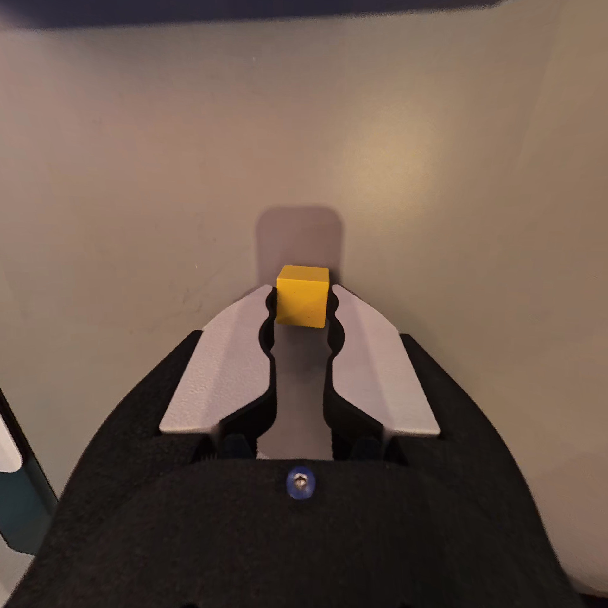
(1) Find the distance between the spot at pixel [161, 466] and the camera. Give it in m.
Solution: approximately 0.055 metres
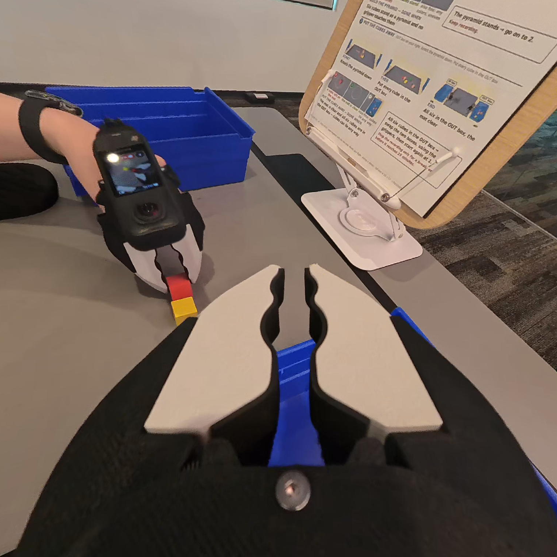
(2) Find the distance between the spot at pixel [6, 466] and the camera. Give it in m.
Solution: approximately 0.263 metres
